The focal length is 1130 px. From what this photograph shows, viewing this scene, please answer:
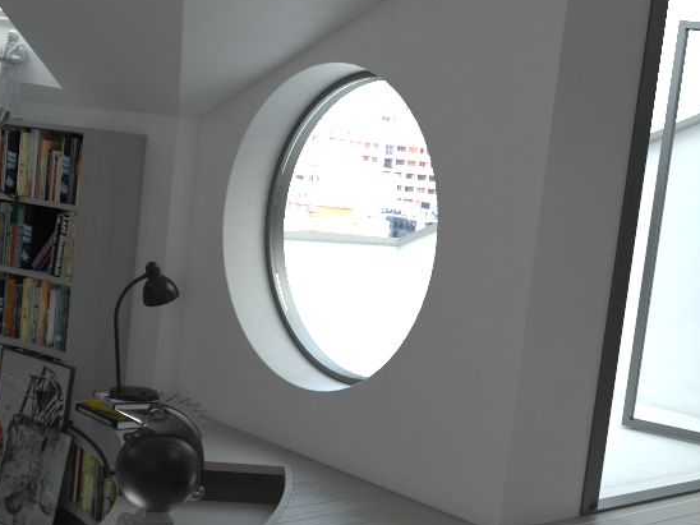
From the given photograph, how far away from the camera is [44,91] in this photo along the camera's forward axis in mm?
6287

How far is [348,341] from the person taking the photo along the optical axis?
24.1m

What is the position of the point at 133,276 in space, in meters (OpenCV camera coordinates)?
(-1.13, 0.08, 6.00)

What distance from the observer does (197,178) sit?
583cm

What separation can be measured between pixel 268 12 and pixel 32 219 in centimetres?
203

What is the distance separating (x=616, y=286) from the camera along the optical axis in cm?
455

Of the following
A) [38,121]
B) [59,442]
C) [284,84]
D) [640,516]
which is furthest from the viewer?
[38,121]

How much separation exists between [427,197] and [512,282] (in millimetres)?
30039

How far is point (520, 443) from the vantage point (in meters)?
4.29

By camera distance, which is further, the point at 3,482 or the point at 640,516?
the point at 3,482

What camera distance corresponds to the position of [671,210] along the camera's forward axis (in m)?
27.2

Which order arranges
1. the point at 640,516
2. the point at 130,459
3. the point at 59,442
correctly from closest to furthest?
the point at 130,459
the point at 640,516
the point at 59,442

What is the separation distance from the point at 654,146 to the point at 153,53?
12.1 ft

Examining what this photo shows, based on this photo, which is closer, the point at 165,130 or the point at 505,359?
the point at 505,359

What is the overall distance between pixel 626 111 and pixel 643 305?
90.2 inches

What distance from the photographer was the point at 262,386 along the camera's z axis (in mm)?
5382

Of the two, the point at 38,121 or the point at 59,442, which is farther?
the point at 38,121

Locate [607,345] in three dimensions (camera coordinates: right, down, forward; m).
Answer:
(1.05, 0.34, 4.56)

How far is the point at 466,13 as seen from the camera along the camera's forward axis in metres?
4.48

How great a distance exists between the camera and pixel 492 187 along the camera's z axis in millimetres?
4351

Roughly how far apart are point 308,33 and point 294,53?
0.19 metres

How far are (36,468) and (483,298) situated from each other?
268 cm

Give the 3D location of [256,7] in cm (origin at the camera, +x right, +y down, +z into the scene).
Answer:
(-38, -104, 472)
